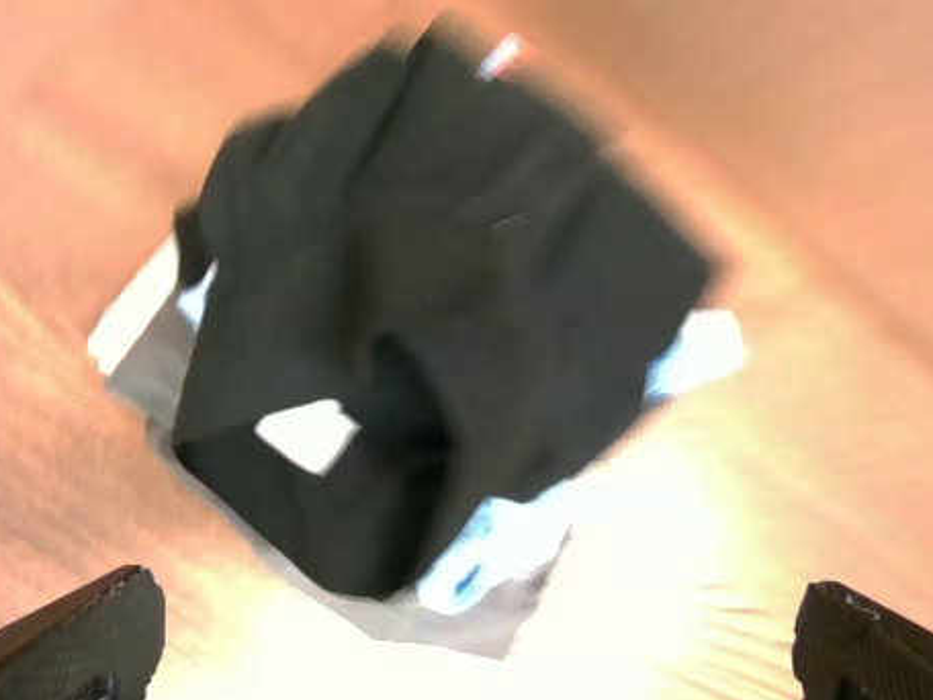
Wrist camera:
Q: How far away from the viewer does the garment at column 461, row 285 sit? Answer in a sentence.
A: I'd estimate 243 mm.
Q: teleop check: sideways distance from claw to the garment at column 461, row 285? Tell me briefly.
A: Something like 8 mm left.
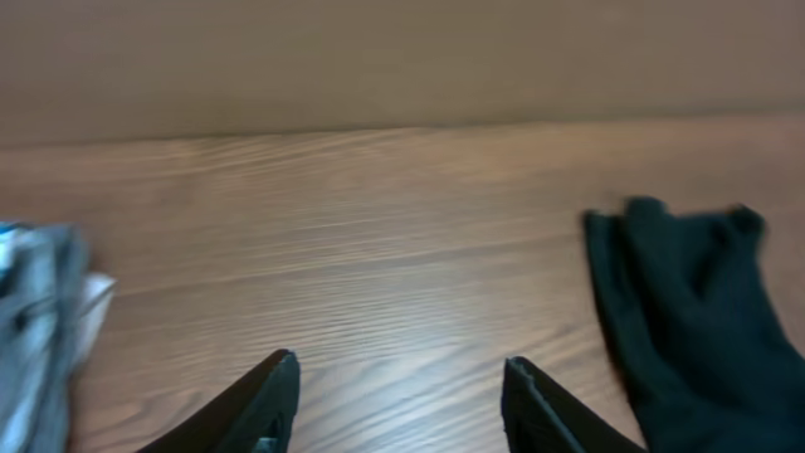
Q: How far away from the viewer does the garment at column 711, row 364 sit? Answer in a sentence.
A: I'd estimate 369 mm.
Q: teleop check: sideways distance from claw to the garment at column 711, row 364? Tell me briefly.
A: Something like 280 mm right.
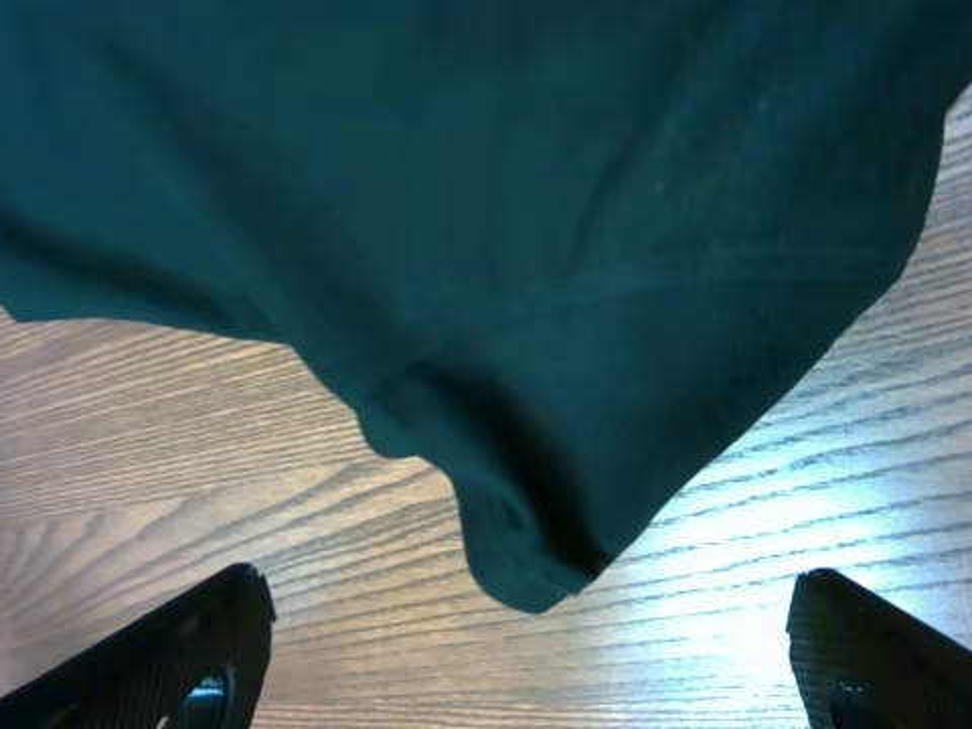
Q: How far away from the viewer does the garment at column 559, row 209 sit? Answer in a sentence.
A: I'd estimate 199 mm.
Q: teleop check: sideways distance from claw to the garment? Tell me briefly.
A: Something like 9 mm right.
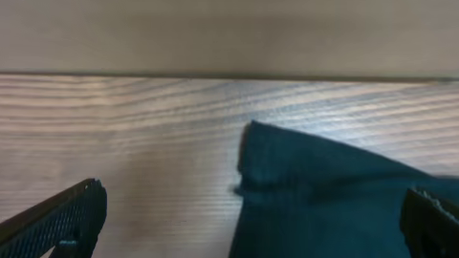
Q: How far away from the viewer does the garment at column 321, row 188 sit? Answer in a sentence.
A: I'd estimate 231 mm.
Q: teleop check: sideways distance from claw to the garment? Tell me briefly.
A: Something like 50 mm right.
